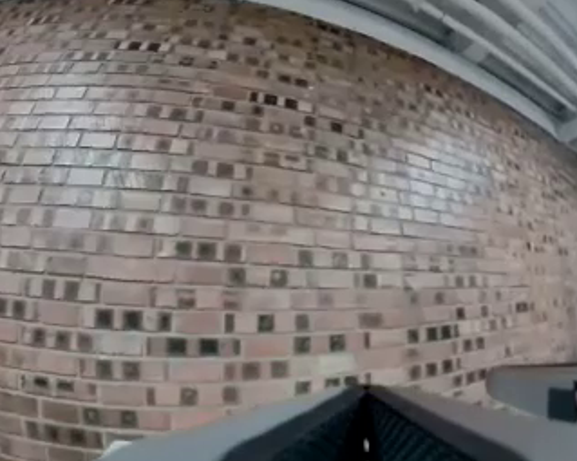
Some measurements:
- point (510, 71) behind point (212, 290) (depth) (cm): 70.2
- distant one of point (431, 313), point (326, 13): point (326, 13)
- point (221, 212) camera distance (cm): 71.7
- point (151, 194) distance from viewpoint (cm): 69.2
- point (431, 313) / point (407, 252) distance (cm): 21.2
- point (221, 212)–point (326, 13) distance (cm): 105.9
